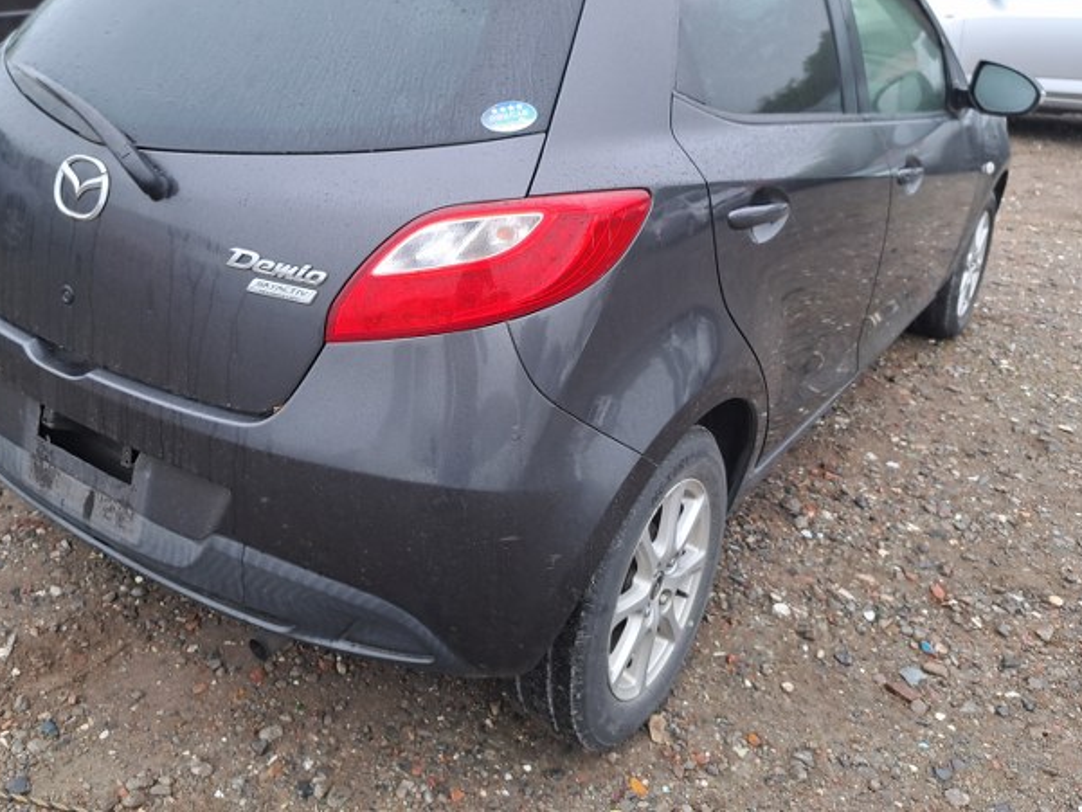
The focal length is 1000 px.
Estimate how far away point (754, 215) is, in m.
1.57
